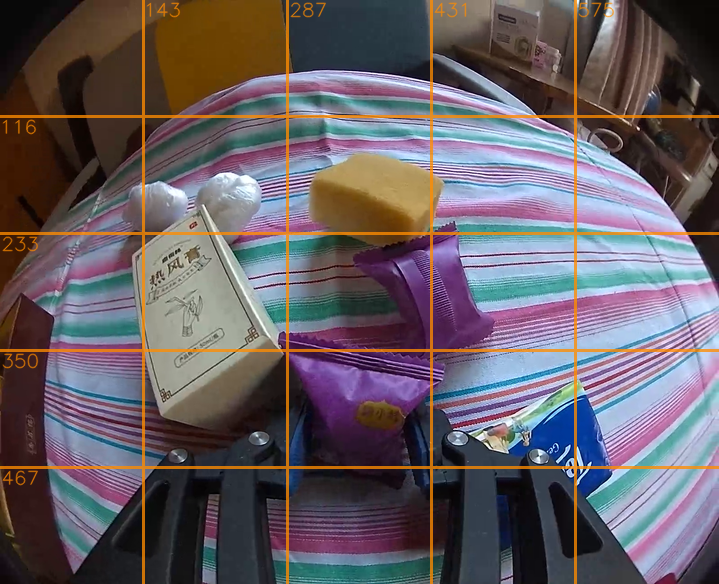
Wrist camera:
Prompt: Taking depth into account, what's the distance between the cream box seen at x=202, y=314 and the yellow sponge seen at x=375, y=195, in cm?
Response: The actual distance between the cream box seen at x=202, y=314 and the yellow sponge seen at x=375, y=195 is close to 9.1 cm.

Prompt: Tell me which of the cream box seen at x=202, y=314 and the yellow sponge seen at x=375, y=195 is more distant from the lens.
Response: Between the cream box seen at x=202, y=314 and the yellow sponge seen at x=375, y=195, the one lying at greater depth is the yellow sponge.

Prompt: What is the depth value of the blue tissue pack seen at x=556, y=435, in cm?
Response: The depth at the blue tissue pack seen at x=556, y=435 is 8.1 cm.

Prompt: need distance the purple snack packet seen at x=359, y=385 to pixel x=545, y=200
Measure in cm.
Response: The purple snack packet seen at x=359, y=385 and pixel x=545, y=200 sit about 21.2 cm from each other.

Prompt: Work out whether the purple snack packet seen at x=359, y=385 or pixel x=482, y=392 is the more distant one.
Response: From the camera's viewpoint, the farther of the purple snack packet seen at x=359, y=385 and pixel x=482, y=392 is pixel x=482, y=392.

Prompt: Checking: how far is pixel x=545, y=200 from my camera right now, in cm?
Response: Seen from the camera, pixel x=545, y=200 lies at a depth of 17.6 cm.

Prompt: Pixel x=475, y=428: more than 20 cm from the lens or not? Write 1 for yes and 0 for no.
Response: 0

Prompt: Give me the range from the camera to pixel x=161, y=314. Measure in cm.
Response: From the look of it, pixel x=161, y=314 is 9.2 cm from the camera.

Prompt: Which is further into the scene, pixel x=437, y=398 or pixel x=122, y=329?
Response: From the camera's viewpoint, the farther of pixel x=437, y=398 and pixel x=122, y=329 is pixel x=122, y=329.

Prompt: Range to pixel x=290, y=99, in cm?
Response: The range from the camera to pixel x=290, y=99 is 20.6 cm.

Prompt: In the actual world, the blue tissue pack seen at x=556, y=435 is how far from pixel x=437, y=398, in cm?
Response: Measured in 3D, the distance from the blue tissue pack seen at x=556, y=435 to pixel x=437, y=398 is 5.8 cm.

